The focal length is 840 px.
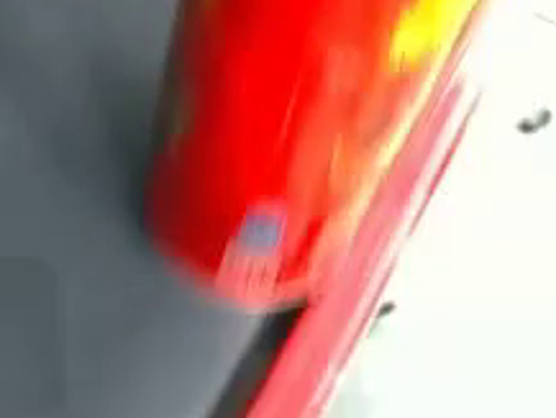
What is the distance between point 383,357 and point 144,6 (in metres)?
1.075

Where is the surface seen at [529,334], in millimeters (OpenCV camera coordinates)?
(405, 210, 1398)

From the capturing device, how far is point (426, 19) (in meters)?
0.173

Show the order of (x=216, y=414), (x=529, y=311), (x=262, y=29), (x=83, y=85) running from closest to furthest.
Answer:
(x=262, y=29)
(x=216, y=414)
(x=83, y=85)
(x=529, y=311)

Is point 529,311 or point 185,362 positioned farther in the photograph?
point 529,311

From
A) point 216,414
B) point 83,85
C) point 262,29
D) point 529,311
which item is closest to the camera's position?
point 262,29

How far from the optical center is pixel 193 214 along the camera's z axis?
0.756ft

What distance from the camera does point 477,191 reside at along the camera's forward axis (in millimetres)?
1522

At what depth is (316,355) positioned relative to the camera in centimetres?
25.6

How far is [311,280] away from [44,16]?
5.16 inches

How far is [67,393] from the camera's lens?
0.222 metres

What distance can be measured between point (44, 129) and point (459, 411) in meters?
1.140

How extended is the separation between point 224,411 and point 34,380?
0.053m

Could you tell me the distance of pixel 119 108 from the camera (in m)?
0.277

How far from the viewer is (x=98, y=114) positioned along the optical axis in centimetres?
27.4

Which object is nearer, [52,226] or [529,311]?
[52,226]

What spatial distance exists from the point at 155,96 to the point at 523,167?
1.383m

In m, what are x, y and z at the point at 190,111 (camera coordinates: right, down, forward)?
(-0.022, -0.022, 0.205)

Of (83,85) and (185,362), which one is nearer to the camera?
(185,362)

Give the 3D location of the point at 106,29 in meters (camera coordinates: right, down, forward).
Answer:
(-0.060, -0.060, 0.294)

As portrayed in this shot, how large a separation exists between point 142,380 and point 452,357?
1.172 m

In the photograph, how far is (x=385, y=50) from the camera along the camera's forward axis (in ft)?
0.579

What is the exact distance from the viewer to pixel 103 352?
231mm
